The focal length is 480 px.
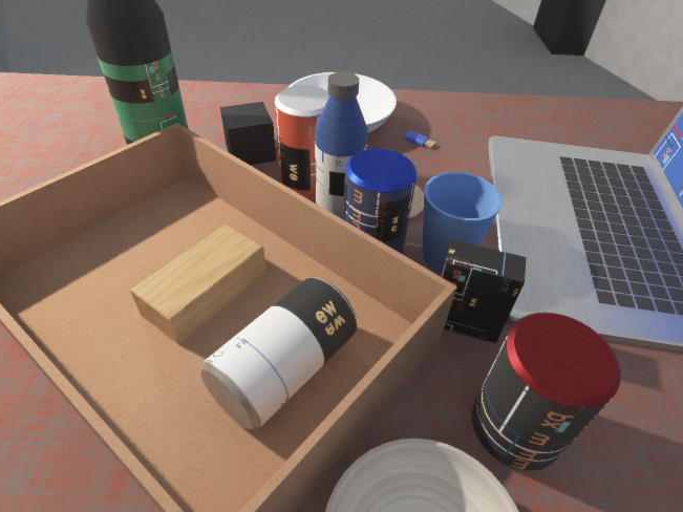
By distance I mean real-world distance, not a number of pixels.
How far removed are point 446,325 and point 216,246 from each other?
23.6cm

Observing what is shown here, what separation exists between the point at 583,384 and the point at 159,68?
1.626ft

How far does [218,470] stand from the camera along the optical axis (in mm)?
358

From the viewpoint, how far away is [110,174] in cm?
52.1

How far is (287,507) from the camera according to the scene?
324 mm

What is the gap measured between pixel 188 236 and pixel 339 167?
0.614ft

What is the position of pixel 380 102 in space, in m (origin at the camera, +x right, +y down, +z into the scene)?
(0.059, -0.234, 0.722)

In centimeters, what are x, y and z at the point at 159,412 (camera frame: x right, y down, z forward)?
(-14.7, 12.7, 38.8)

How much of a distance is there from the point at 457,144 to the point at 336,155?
282 millimetres

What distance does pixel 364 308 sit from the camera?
0.470 metres

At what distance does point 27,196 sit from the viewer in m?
0.464

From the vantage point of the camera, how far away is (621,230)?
21.70 inches

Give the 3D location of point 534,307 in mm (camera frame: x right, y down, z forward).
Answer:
(190, 51, 466)

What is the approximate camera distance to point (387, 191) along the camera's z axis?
1.362 feet

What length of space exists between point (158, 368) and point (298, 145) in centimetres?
27.0

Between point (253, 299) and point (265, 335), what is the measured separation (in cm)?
11.3

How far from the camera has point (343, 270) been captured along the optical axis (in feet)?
1.597

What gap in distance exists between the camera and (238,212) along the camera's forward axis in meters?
0.564
